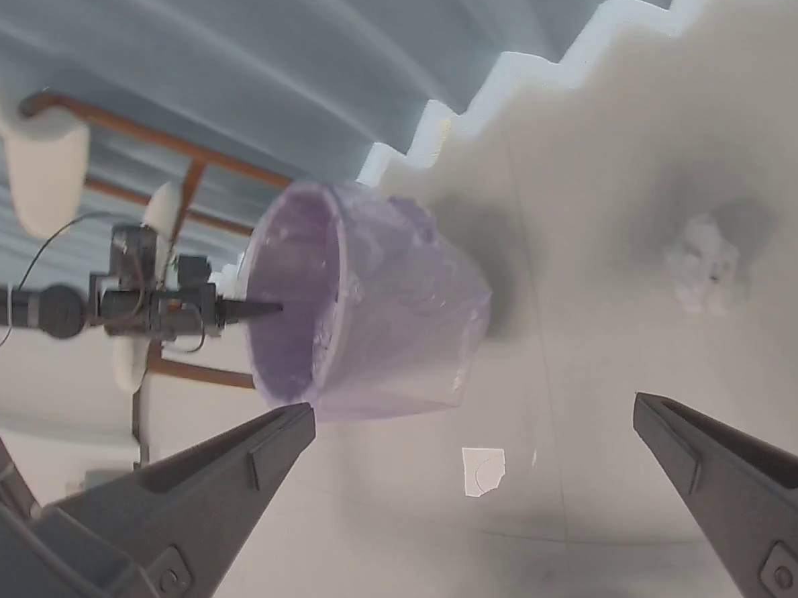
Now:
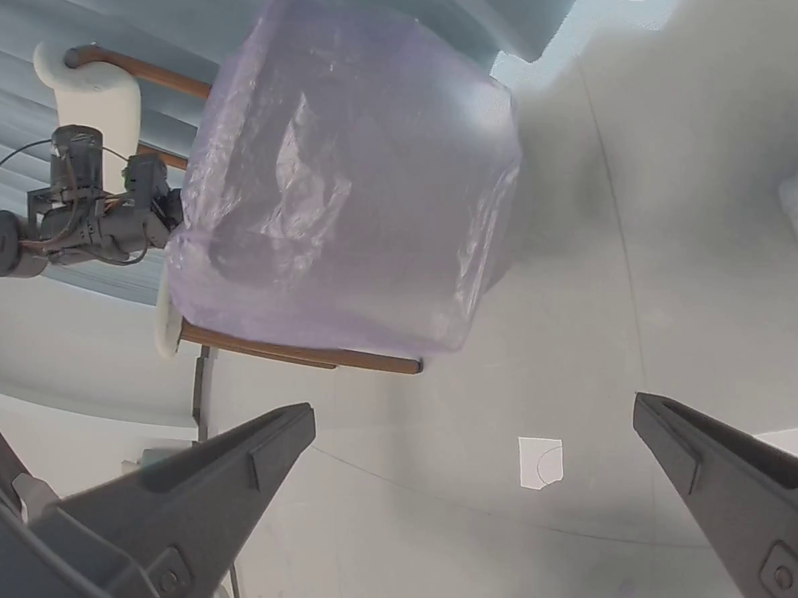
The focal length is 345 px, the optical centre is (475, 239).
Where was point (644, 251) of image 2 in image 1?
[550, 295]
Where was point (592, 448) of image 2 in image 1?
[511, 461]
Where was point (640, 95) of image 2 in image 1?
[553, 153]
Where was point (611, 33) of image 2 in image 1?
[532, 89]
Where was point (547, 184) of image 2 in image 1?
[470, 230]
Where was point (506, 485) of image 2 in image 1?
[445, 494]
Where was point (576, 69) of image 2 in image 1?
[499, 122]
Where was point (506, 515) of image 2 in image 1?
[444, 521]
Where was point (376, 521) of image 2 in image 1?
[330, 535]
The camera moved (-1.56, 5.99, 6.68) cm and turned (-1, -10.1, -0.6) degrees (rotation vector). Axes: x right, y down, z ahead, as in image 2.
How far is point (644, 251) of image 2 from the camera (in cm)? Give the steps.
Same point in image 1: (550, 295)
Lens distortion: too large to triangulate
Depth ≈ 40.2 cm
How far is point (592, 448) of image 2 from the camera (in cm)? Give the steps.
Same point in image 1: (511, 461)
Lens distortion: too large to triangulate
Depth ≈ 36.9 cm
